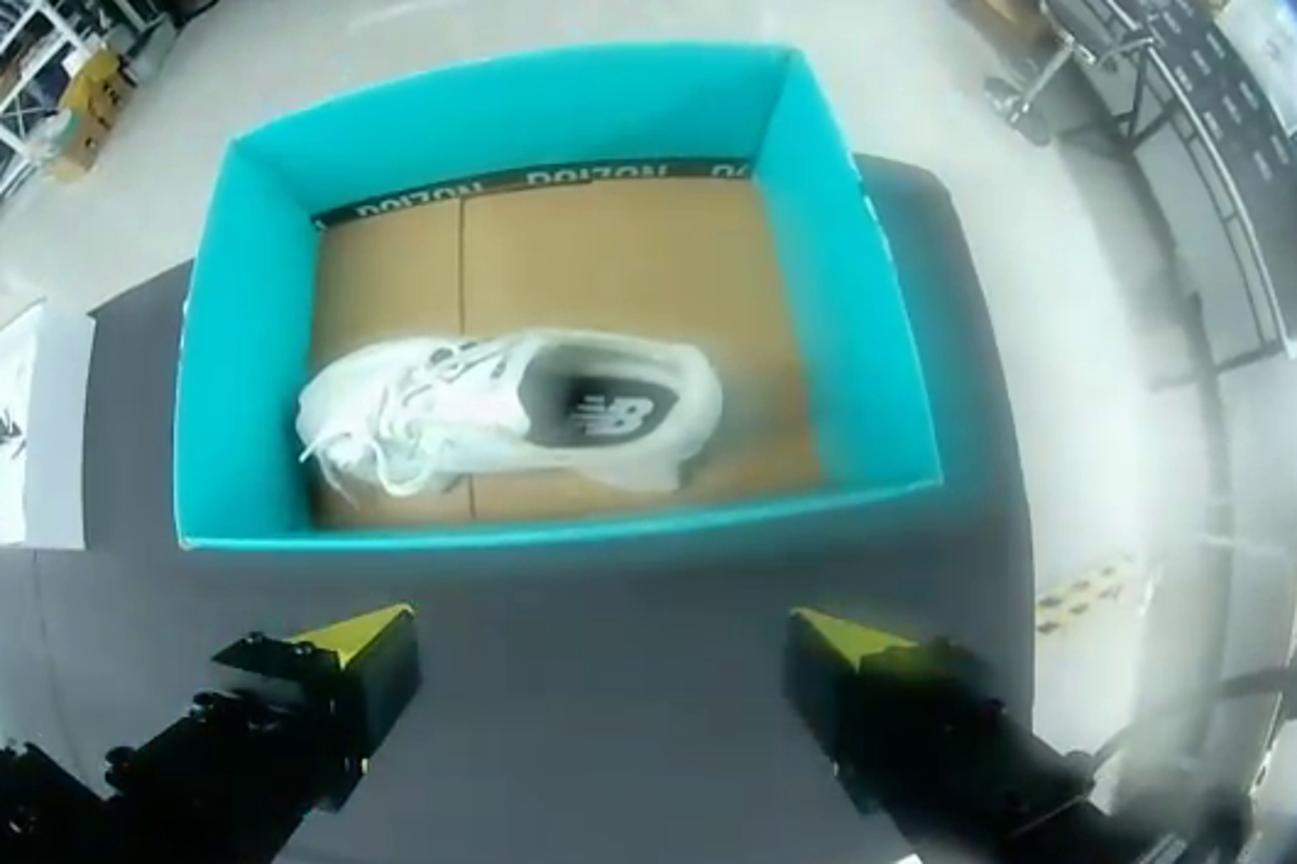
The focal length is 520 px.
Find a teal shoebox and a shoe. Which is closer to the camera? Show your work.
Teal shoebox: pixel (238, 361), depth: about 28.1 cm
Shoe: pixel (515, 422), depth: about 24.6 cm
Depths: 24.6 < 28.1
Closer: shoe
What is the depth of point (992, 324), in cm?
38.7
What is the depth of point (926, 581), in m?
0.35
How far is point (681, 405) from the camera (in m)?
0.27
